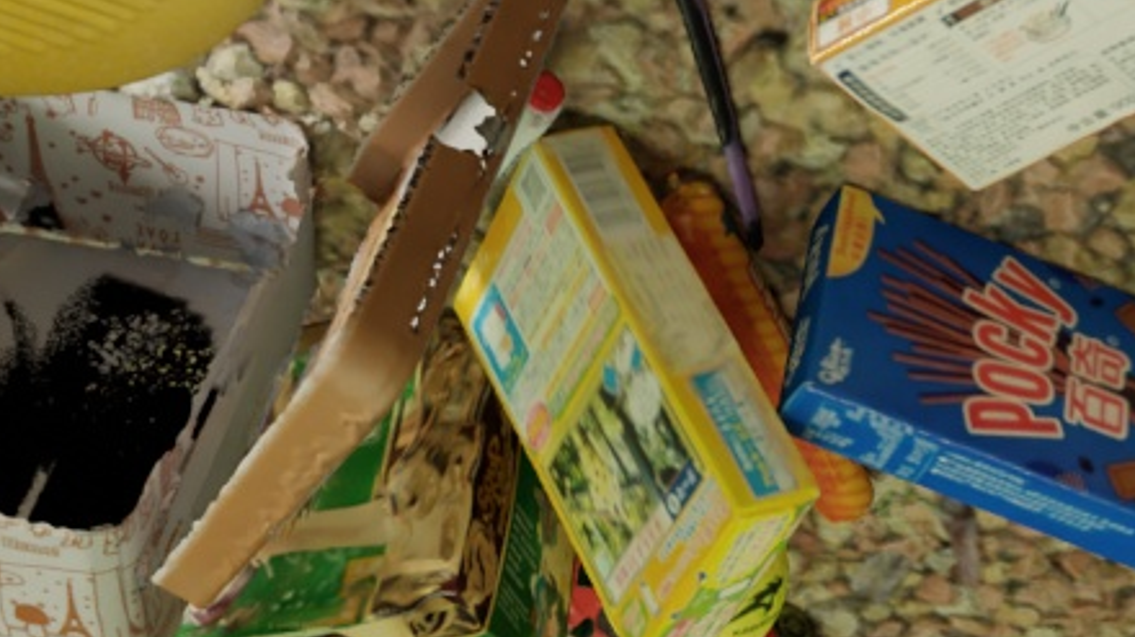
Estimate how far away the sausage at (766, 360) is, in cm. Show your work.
Edges: (679, 178), (857, 520)
Physical span ≈ 12.5 cm
Span in the image = √((857 - 679)² + (520 - 178)²) = 386 px
Focal length ≈ 2370 px
Distance = focal length · physical span / span in the image = 2370 · 12.5 / 386 = 76.7 cm
